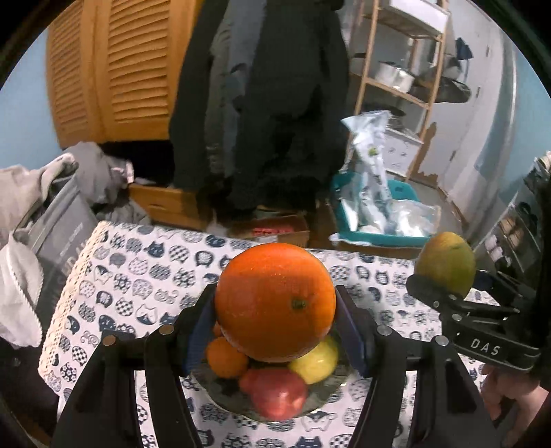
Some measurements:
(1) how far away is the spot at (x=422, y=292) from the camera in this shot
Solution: It's roughly 13 centimetres from the lens.
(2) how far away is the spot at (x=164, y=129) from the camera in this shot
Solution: It's roughly 53 centimetres from the lens.
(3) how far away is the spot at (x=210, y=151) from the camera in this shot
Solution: It's roughly 50 centimetres from the lens.
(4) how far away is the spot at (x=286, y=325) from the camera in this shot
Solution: It's roughly 8 centimetres from the lens.
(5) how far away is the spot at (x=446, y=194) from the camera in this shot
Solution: It's roughly 145 centimetres from the lens.
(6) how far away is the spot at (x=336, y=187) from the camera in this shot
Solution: It's roughly 59 centimetres from the lens.
